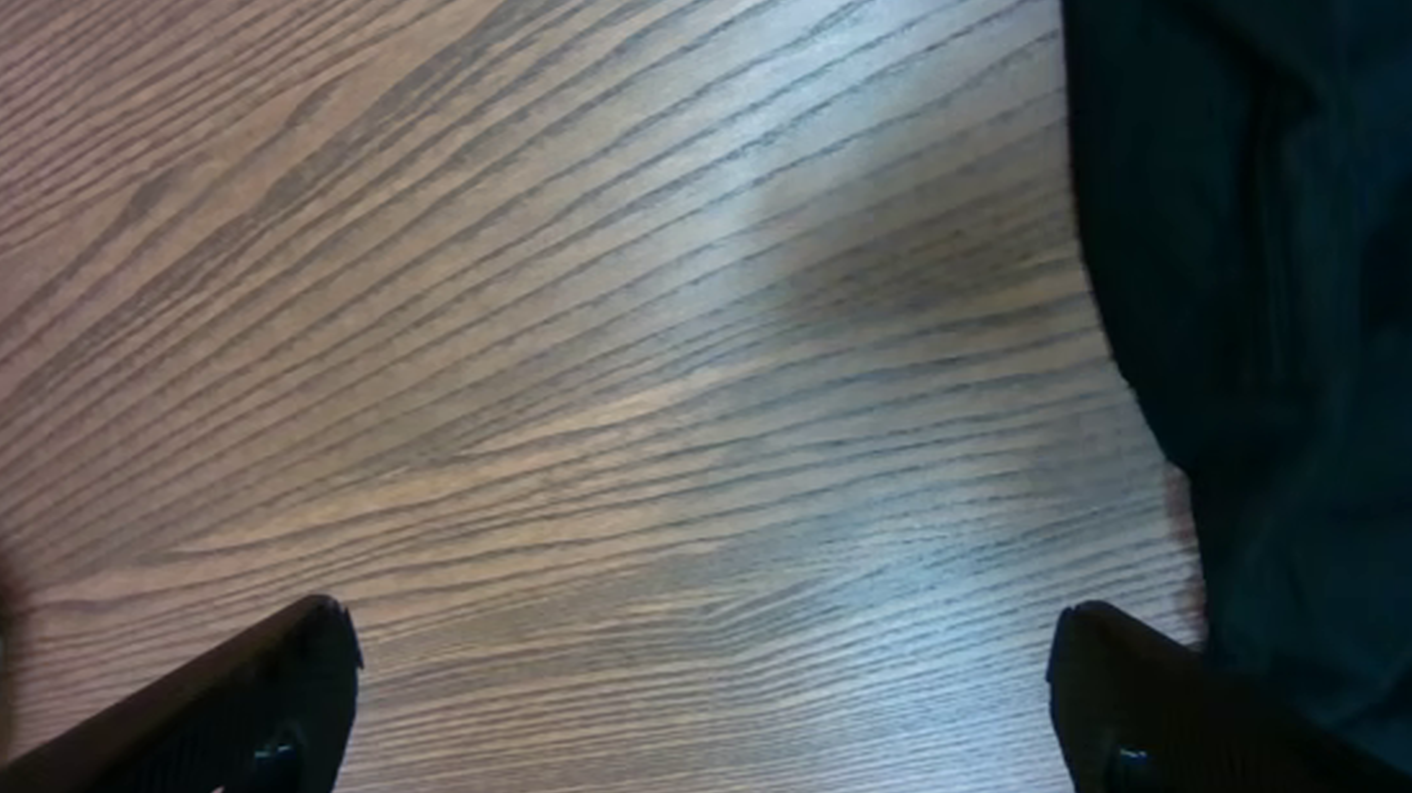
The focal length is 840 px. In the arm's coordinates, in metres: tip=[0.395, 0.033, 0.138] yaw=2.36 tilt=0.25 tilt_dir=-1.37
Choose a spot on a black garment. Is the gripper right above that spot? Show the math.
Black garment: at (1302, 9)
Going straight down, the gripper lands at: (816, 318)
Offset right in the image ~ 0.097 m
Offset up in the image ~ 0.077 m
Image right, in the arm's axes = (cos(yaw), sin(yaw)) = (cos(2.36), sin(2.36)) = (-0.710, 0.704)
Image up, in the arm's axes = (-sin(yaw), cos(yaw)) = (-0.704, -0.710)
Move = offset right * image right + offset up * image up = 0.097 * (-0.710, 0.704) + 0.077 * (-0.704, -0.710) = (-0.123, 0.014) m
New position = tip + move = (0.395, 0.033) + (-0.123, 0.014) = (0.272, 0.047) m
Distance to move = sqrt((-0.123)**2 + 0.014**2) = 0.124 m
Lined up (within 0.02 m)? 0.124 >= 0.02, so no
